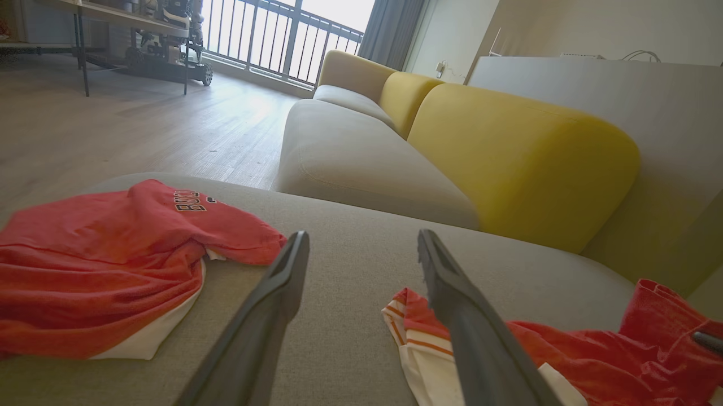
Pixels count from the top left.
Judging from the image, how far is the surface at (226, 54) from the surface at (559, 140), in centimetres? 356.0
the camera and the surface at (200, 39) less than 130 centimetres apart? nope
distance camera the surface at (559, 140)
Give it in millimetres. 699
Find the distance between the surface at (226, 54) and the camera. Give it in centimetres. 318.0
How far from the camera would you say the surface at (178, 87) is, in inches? 82.3
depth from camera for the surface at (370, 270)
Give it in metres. 0.324
